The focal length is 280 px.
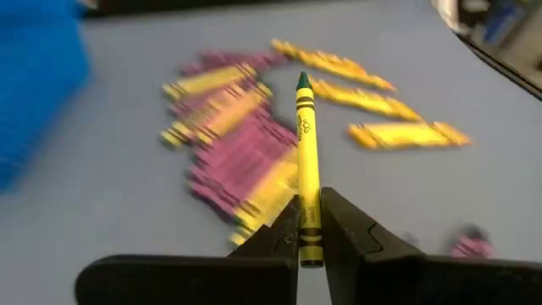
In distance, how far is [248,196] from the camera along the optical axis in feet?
0.549

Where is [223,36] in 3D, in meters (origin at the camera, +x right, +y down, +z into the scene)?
(-0.051, -0.123, 0.285)

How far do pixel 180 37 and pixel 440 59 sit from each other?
281 millimetres

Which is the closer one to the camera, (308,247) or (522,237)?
(308,247)

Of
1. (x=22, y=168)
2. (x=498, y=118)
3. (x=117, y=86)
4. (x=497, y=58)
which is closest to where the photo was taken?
(x=22, y=168)

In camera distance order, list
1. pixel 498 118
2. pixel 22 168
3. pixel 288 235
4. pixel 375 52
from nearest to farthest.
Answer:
pixel 288 235 < pixel 22 168 < pixel 498 118 < pixel 375 52

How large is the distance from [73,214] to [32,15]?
0.541 ft

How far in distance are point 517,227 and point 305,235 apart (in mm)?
177

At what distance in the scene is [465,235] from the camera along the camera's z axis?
0.562 ft

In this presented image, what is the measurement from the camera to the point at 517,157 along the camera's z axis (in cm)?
22.0

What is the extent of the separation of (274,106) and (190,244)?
0.125 meters

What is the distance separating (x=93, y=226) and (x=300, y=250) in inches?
5.10

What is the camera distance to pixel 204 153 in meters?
0.186

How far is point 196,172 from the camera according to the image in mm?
176

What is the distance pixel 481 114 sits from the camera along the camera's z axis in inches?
9.80

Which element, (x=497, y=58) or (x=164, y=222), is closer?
(x=164, y=222)

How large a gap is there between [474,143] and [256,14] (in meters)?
0.260

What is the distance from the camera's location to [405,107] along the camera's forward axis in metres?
0.242

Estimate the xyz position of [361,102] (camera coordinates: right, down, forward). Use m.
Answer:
(0.075, -0.046, 0.234)

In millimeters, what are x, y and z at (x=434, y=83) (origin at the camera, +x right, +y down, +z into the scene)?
(161, -72, 271)

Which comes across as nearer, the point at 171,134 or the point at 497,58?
the point at 171,134

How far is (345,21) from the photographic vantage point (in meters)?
0.329

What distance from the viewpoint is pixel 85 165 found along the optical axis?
0.178 metres
